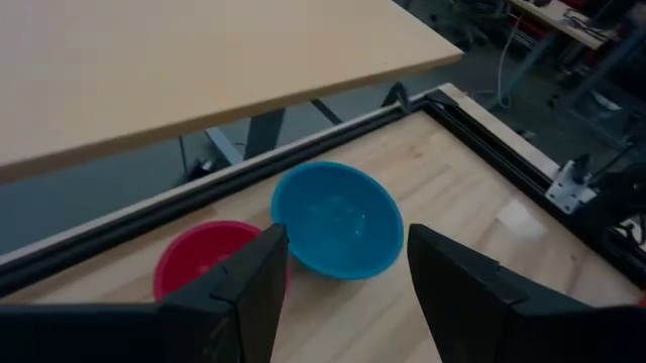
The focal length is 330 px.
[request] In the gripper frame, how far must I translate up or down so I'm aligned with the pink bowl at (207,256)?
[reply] 128 millimetres down
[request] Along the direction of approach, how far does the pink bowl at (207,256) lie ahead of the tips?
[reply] 192 millimetres
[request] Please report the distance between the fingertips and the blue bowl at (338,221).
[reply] 319 millimetres
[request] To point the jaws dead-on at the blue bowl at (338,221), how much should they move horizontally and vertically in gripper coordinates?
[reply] 6 millimetres right and 135 millimetres down
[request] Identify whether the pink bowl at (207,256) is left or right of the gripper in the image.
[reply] Left
